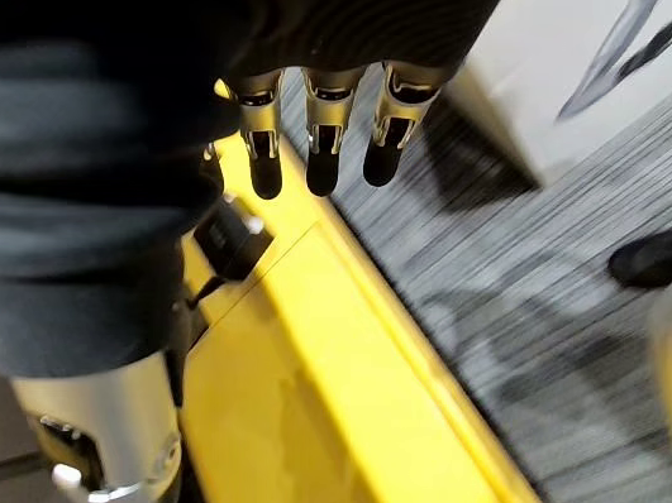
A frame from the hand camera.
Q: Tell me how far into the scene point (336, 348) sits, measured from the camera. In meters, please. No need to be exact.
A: ~0.47 meters
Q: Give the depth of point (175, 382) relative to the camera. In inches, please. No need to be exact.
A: ~3 inches
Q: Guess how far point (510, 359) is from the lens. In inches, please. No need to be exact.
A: ~22 inches
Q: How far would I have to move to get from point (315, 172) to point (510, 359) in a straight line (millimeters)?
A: ~507 millimeters
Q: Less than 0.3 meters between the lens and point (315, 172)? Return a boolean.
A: true
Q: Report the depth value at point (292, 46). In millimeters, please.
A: ~72 millimeters
